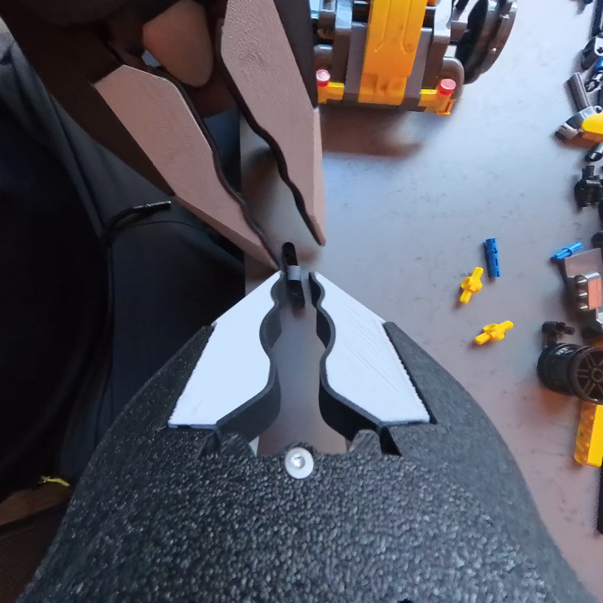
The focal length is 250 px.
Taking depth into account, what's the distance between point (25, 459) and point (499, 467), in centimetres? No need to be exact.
32 centimetres
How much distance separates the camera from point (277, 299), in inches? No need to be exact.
4 inches
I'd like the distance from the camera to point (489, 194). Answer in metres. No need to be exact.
0.16 metres
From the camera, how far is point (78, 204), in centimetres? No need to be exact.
21 centimetres
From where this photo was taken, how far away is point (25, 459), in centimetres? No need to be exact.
20 centimetres
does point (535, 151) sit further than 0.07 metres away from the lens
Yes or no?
yes
